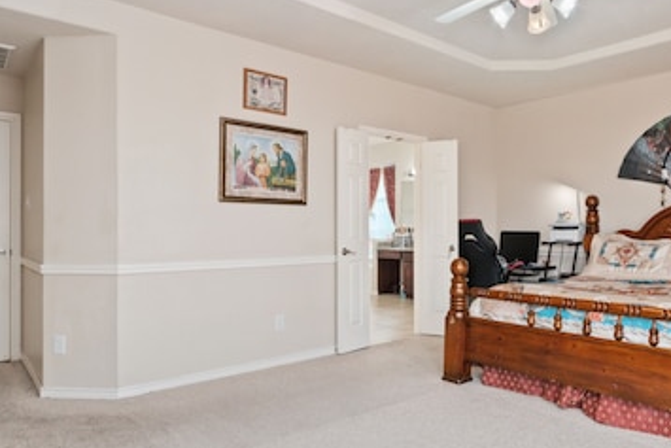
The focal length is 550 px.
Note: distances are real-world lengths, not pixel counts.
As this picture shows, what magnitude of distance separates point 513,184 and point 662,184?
167cm

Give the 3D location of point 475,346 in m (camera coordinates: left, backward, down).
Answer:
(-1.00, -3.78, 0.87)

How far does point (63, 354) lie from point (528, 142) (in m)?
4.77

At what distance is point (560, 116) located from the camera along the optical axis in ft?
18.5

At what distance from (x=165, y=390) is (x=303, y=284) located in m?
1.32

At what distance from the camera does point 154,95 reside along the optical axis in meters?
4.00

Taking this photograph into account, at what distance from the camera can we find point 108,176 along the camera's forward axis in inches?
153

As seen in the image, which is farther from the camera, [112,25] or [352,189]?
[352,189]

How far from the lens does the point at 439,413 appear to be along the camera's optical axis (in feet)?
10.6

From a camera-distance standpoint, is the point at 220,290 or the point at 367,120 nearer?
the point at 220,290

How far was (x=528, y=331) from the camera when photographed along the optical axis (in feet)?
11.3

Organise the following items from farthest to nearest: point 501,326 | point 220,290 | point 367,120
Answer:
point 367,120
point 220,290
point 501,326

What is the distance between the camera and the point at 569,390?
319cm

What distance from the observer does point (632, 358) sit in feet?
9.39

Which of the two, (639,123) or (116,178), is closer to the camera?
(116,178)

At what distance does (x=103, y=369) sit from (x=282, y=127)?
7.14 feet

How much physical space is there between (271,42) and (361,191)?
1.48 m

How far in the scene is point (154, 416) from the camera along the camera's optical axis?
11.2 feet

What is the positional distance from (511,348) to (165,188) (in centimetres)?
262

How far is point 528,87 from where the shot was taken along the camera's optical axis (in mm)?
5425

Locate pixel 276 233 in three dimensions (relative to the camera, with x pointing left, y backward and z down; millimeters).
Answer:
(447, -4556, 79)

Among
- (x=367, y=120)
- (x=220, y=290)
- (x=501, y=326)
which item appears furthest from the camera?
(x=367, y=120)

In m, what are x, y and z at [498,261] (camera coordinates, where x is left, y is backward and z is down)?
(-1.61, -5.25, 0.37)
